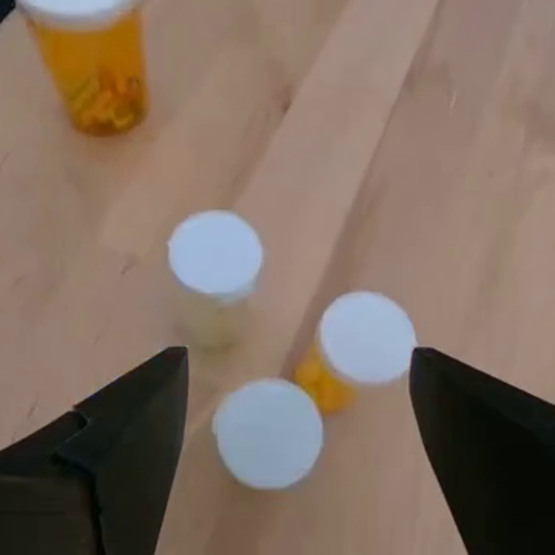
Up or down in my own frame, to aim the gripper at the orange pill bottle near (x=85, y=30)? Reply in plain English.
In the gripper frame, pointing straight at the orange pill bottle near (x=85, y=30) requires the gripper to move up.

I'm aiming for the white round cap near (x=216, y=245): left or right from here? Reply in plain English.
To bring the tool in line with the white round cap near (x=216, y=245), nudge it left.

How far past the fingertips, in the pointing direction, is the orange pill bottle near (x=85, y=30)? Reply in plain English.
In the pointing direction, the distance still to close between the jaws and the orange pill bottle near (x=85, y=30) is 9.4cm.

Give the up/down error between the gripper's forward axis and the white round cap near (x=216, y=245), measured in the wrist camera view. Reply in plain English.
In the tool frame, the up-or-down offset from the tool line to the white round cap near (x=216, y=245) is 1.5cm up.

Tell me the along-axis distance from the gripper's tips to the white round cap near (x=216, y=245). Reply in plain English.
Projected onto the approach axis, the distance from the fingertips to the white round cap near (x=216, y=245) comes to 3.9cm.

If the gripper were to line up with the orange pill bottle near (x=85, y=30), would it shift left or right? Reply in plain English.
To reach the orange pill bottle near (x=85, y=30), the hand has to go left.

